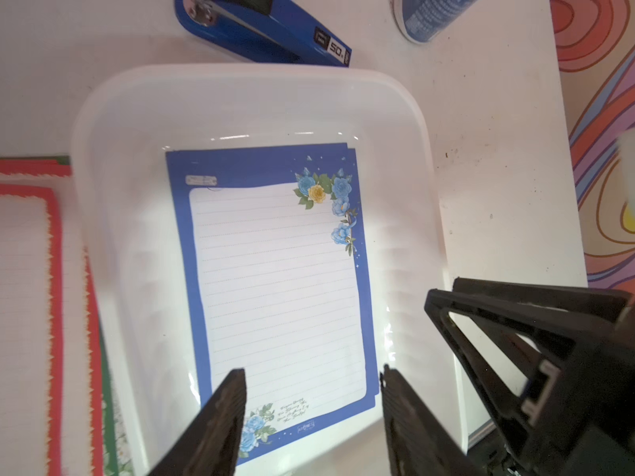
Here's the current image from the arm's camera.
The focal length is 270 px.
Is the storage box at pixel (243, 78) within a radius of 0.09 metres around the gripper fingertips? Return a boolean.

False

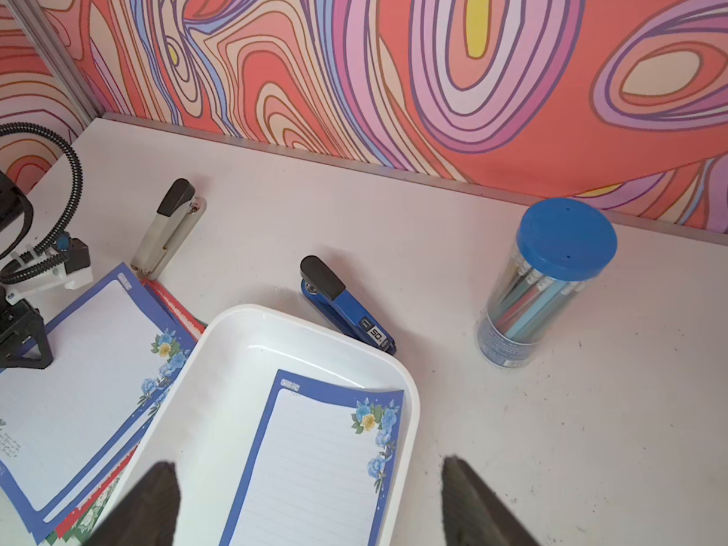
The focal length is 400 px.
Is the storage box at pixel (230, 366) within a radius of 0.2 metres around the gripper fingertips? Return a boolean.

False

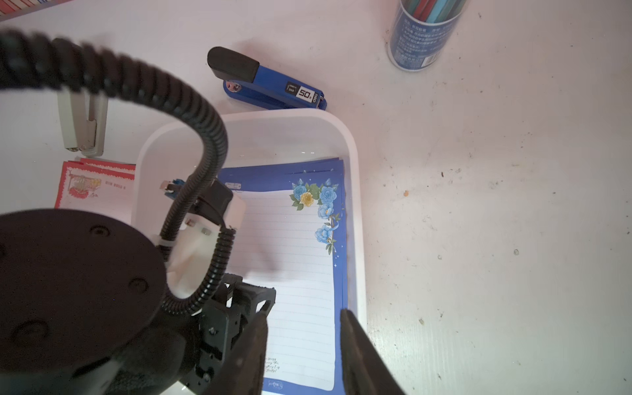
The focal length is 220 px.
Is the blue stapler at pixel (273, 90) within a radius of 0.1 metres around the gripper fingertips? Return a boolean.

False

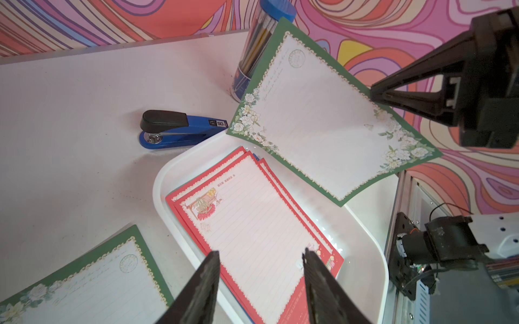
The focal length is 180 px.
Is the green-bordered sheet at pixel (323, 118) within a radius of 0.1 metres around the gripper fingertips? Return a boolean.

False

